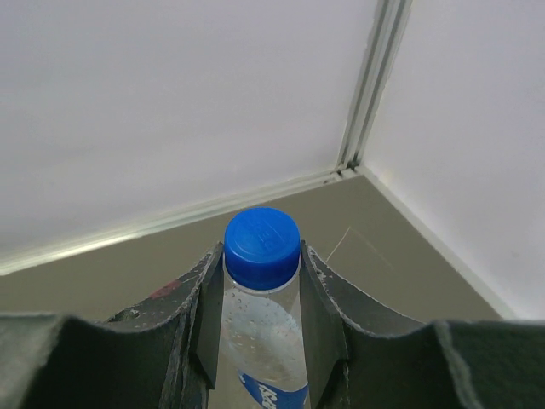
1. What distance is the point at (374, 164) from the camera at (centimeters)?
Approximately 57.7 cm.
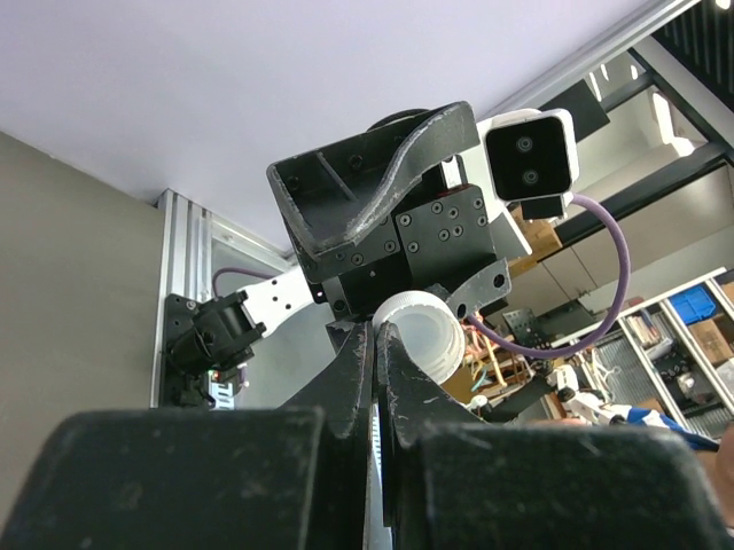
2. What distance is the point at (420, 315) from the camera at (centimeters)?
Approximately 15.0 cm.
